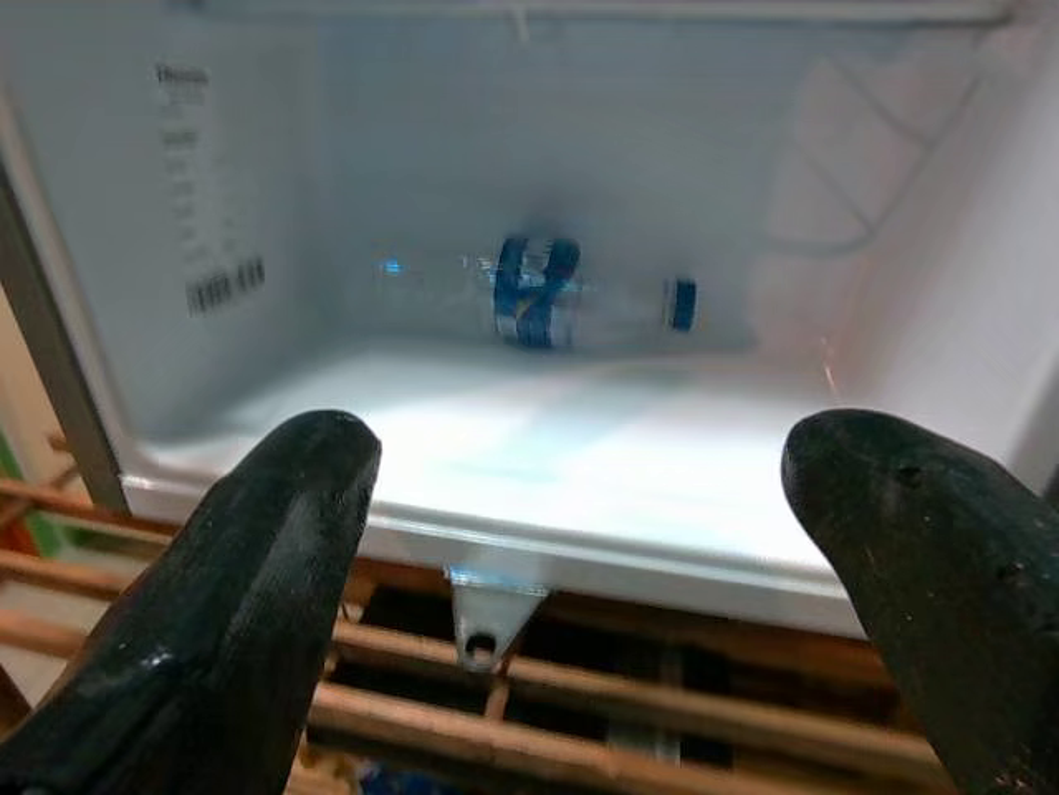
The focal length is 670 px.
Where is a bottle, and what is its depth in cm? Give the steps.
Pixel: (546, 307)
Opposite edges: (494, 291), (696, 300)
Size in pixels = √((696 − 494)² + (300 − 291)²) = 202 px
Real size ≈ 11.8 cm
Distance = focal length × real size ÷ size in pixels = 670 × 11.8 ÷ 202 = 39.1 cm
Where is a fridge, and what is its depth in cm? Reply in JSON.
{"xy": [262, 197], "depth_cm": 37.6}
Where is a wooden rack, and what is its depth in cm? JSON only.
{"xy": [806, 713], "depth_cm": 26.1}
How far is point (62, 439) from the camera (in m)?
0.304
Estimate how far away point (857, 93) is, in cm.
32.2
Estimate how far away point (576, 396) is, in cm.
36.1
